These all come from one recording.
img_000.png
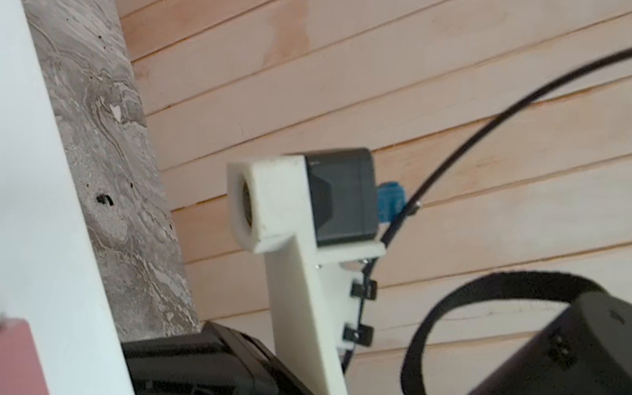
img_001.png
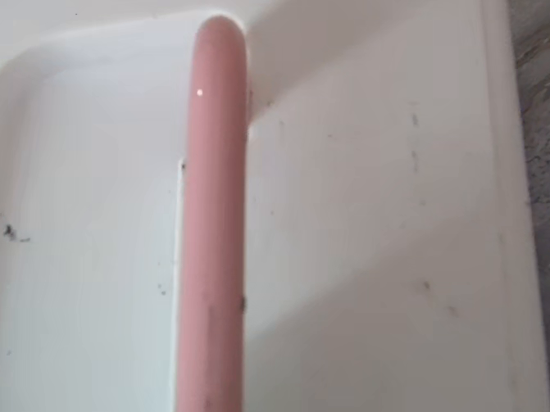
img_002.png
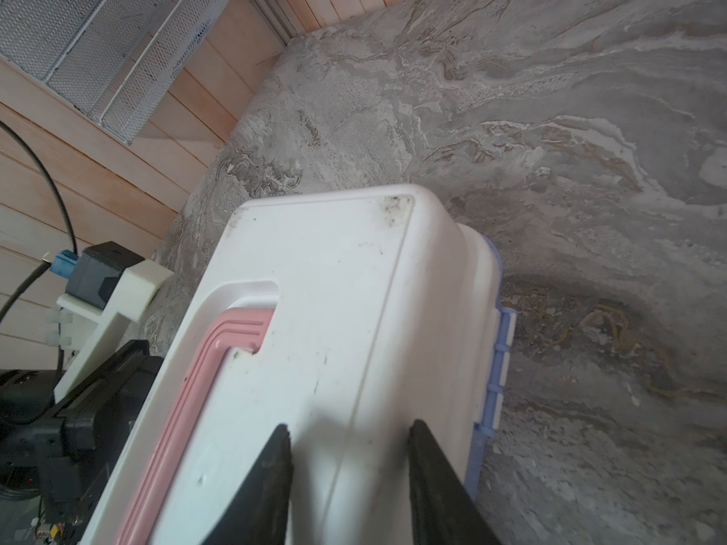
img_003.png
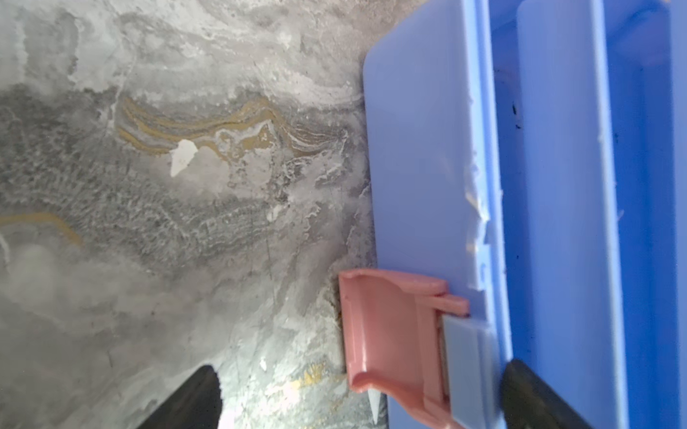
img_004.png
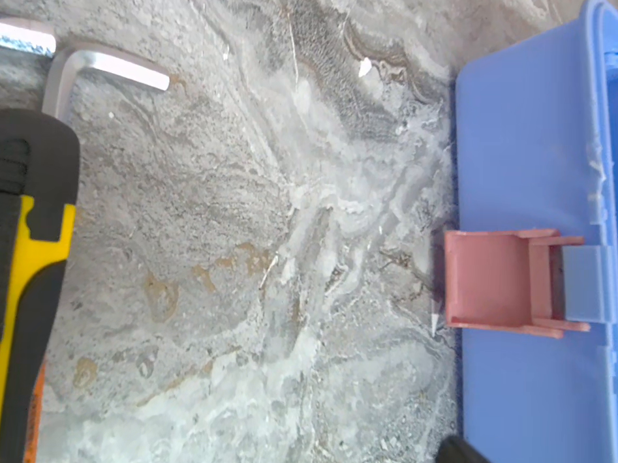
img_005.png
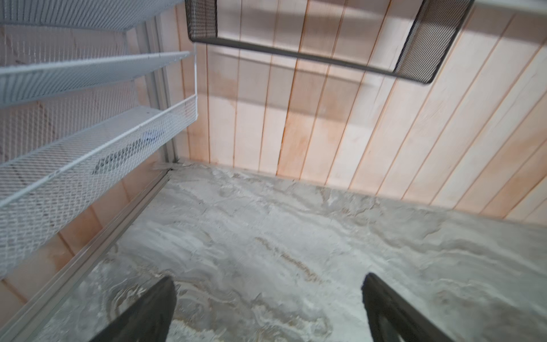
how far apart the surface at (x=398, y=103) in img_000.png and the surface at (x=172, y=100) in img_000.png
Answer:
Just about 10.2 inches.
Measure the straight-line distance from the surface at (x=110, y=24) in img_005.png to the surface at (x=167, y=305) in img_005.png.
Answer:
Around 13.6 inches.
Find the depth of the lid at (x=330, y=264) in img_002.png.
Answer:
4.5 inches.
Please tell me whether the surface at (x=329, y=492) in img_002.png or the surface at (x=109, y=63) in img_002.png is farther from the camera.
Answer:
The surface at (x=109, y=63) in img_002.png is further away.
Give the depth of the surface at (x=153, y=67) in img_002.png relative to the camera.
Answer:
Somewhere near 18.5 inches.
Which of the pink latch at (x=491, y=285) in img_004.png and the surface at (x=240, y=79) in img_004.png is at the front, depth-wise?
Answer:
The surface at (x=240, y=79) in img_004.png sits closer.
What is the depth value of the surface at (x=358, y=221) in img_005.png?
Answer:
Close to 16.1 inches.
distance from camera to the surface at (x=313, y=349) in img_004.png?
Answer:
Roughly 7.9 inches.
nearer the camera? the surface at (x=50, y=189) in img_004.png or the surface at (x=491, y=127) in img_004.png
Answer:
The surface at (x=50, y=189) in img_004.png.
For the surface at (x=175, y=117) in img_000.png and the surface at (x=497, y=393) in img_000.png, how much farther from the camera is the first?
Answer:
My estimate is 17.9 inches.
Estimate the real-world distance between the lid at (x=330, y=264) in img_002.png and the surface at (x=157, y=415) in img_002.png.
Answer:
Close to 4.4 inches.
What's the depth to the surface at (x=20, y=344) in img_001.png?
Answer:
3.7 inches or so.
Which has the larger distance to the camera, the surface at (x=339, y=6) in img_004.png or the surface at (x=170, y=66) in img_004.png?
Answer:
The farther one is the surface at (x=339, y=6) in img_004.png.
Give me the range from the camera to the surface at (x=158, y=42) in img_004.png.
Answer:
Somewhere near 6.0 inches.
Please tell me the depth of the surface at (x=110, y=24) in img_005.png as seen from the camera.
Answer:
Looks like 10.2 inches.
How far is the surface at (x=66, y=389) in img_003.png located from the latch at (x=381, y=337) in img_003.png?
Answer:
Close to 4.0 inches.
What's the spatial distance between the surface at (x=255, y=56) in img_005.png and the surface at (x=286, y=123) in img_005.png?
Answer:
Around 5.9 inches, point to point.
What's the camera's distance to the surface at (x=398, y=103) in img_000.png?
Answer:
I'd estimate 25.7 inches.
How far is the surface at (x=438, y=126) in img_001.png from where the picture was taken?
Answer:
The surface at (x=438, y=126) in img_001.png sits about 4.1 inches away.
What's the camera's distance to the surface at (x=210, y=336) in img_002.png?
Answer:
Maybe 5.6 inches.
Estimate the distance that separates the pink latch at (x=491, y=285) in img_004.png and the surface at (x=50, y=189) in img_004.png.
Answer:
8.8 inches
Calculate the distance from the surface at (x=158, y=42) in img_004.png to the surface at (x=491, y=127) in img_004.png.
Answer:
Approximately 7.8 inches.
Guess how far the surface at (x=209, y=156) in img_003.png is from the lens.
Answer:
4.8 inches.
